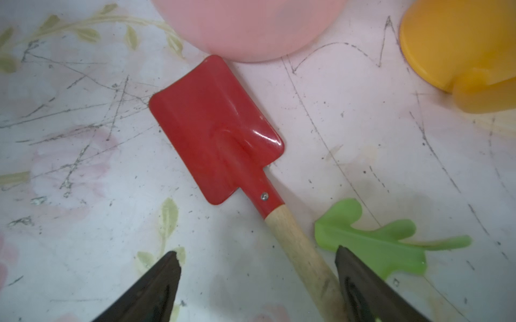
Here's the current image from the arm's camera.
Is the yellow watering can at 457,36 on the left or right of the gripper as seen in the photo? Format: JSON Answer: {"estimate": "right"}
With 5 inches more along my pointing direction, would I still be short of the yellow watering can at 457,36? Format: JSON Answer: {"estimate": false}
